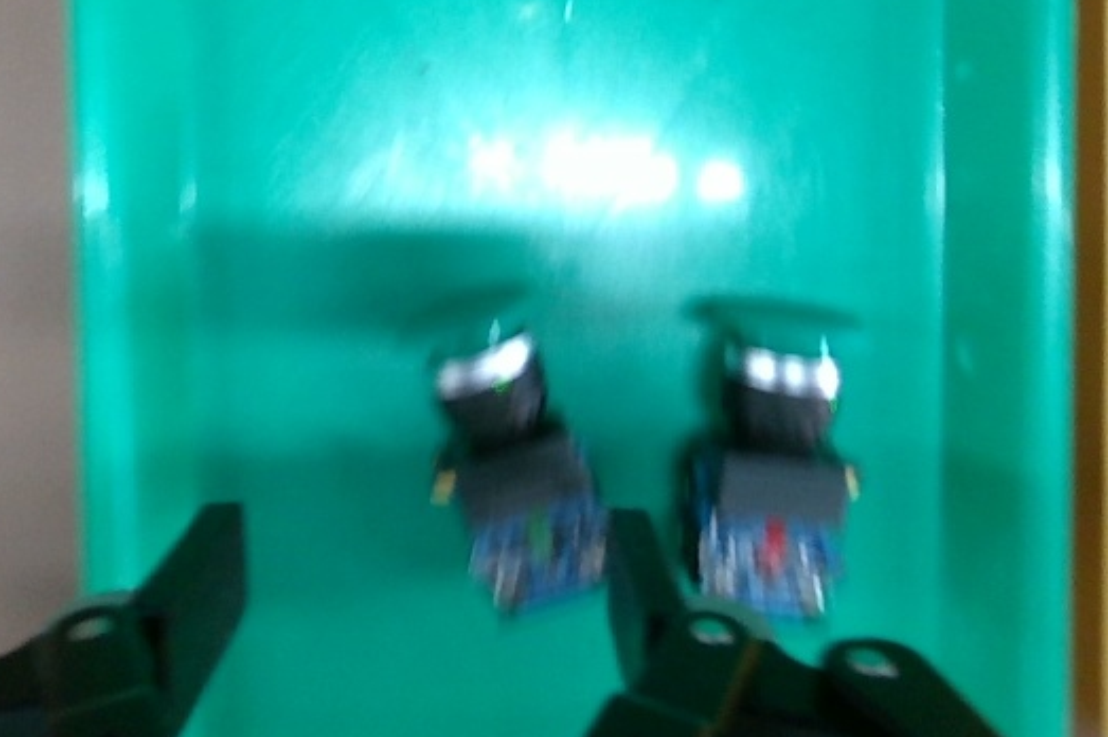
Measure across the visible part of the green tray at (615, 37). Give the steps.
Real size ≈ 25.3 cm
Opposite edges: (79, 243), (1068, 243)
Apparent size = 1068 - 79 = 989 px
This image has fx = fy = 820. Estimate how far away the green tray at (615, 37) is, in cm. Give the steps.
Distance from the camera = focal length * real size / apparent size = 820 * 25.3 / 989 = 21.0 cm
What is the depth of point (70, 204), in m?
0.227
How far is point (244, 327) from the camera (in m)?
0.229
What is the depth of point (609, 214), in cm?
23.0
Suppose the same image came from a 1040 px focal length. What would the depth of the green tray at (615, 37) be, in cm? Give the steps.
Distance from the camera = focal length * real size / apparent size = 1040 * 25.3 / 989 = 26.6 cm
